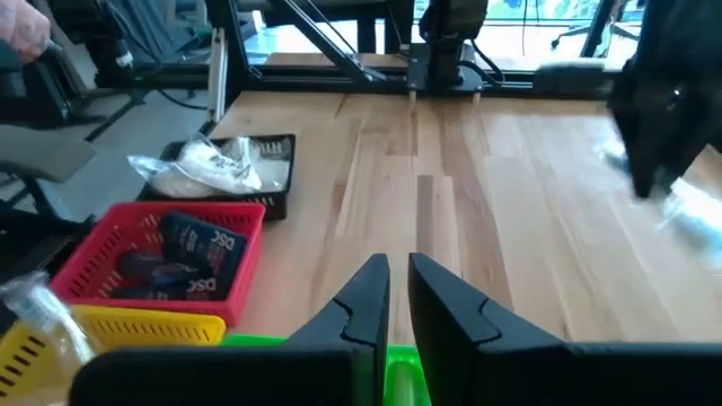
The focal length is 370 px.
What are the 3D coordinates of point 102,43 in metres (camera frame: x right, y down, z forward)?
(-0.465, -0.277, 0.628)

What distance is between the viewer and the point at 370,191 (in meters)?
0.445

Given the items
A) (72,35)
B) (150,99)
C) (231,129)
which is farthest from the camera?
(150,99)

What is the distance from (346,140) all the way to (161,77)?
1.312ft

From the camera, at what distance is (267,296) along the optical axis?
1.112 ft

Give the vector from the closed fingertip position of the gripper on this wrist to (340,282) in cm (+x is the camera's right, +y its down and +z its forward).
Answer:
(-3.8, 5.8, 23.9)

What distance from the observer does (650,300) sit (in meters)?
0.328

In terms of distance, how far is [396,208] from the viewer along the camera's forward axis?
16.64 inches

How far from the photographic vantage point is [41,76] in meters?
2.120

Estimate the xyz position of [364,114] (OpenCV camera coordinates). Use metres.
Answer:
(-0.006, -0.139, 0.579)

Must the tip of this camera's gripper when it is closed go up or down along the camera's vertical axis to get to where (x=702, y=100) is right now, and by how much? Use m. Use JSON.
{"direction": "up", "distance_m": 0.086}

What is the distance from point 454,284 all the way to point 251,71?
0.647 meters

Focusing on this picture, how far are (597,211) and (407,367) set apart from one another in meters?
0.306

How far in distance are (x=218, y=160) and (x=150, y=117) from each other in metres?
2.243

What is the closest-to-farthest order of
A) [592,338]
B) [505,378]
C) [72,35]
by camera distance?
1. [505,378]
2. [592,338]
3. [72,35]

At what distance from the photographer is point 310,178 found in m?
0.464

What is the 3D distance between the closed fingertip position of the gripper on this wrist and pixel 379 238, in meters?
0.280

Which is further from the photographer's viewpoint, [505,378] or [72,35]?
[72,35]

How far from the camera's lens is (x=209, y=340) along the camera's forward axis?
0.267 metres

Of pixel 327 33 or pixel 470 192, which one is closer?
pixel 470 192

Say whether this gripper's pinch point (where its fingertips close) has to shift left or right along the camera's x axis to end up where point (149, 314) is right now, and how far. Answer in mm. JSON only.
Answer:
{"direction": "left", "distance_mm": 171}

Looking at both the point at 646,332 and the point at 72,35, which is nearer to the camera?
the point at 646,332

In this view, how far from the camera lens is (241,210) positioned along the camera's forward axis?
0.347 metres

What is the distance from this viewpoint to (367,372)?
0.048 metres

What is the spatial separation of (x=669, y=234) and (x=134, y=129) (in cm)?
245.5

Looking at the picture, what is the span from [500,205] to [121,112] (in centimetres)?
258.7

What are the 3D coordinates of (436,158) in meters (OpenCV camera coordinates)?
(0.090, -0.059, 0.491)
